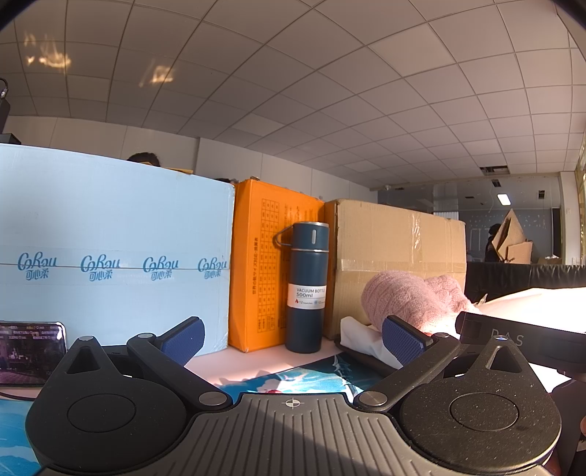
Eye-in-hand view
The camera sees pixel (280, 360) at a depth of forty centimetres.
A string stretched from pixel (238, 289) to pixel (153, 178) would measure twenty-one centimetres.
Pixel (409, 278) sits thirty-three centimetres from the camera.
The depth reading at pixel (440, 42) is one hundred forty-five centimetres.
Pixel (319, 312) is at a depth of forty-five centimetres.
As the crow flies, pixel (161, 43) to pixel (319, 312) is two hundred fifty-two centimetres.
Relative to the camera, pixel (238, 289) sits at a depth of forty-three centimetres.
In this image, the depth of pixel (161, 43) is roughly one hundred sixty-two centimetres.
